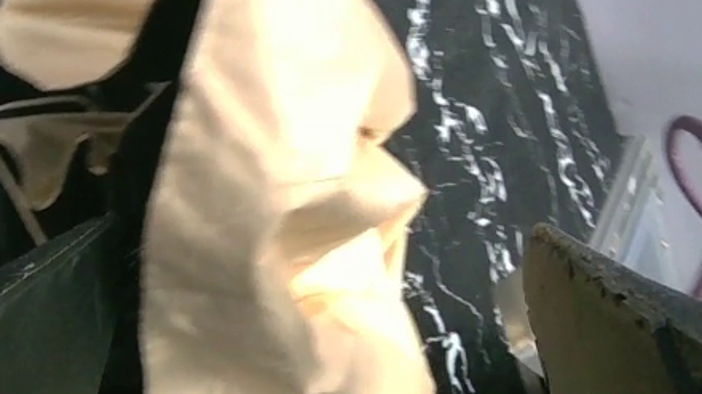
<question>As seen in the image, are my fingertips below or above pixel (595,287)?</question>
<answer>above</answer>
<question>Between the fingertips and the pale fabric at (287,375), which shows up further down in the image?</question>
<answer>the pale fabric at (287,375)</answer>
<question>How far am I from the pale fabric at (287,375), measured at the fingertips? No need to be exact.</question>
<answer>3cm</answer>
